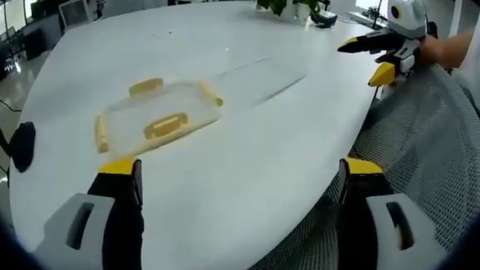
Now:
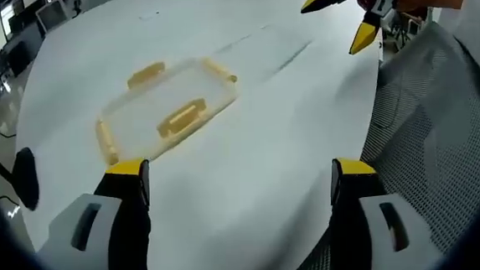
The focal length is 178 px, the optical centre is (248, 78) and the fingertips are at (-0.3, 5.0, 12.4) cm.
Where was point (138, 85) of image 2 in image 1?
[139, 94]
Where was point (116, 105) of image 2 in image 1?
[116, 106]
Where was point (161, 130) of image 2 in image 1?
[146, 132]
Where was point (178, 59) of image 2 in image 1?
[176, 78]
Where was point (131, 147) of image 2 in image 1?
[120, 141]
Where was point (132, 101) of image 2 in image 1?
[130, 106]
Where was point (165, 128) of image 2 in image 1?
[149, 131]
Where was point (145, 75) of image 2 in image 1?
[145, 87]
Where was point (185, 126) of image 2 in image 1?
[167, 133]
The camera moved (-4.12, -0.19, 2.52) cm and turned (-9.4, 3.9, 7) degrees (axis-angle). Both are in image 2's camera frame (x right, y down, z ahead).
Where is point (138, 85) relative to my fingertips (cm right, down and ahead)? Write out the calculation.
In image 1: (139, 94)
Lens distortion: too large to triangulate
Depth ≈ 21.3 cm
Right of the camera ≈ -15.3 cm
Down from the camera ≈ 0.9 cm
Offset = (right, down, depth) - fingertips = (-15.3, 0.9, 21.3) - (-0.3, 5.0, 12.4) = (-15.0, -4.1, 8.9) cm
Between the fingers? no
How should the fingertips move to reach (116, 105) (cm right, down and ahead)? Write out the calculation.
In image 1: (116, 106)
Lens distortion: too large to triangulate
Depth ≈ 20.0 cm
Right of the camera ≈ -19.0 cm
Down from the camera ≈ 3.8 cm
Offset = (right, down, depth) - fingertips = (-19.0, 3.8, 20.0) - (-0.3, 5.0, 12.4) = (-18.7, -1.2, 7.6) cm
Between the fingers? no
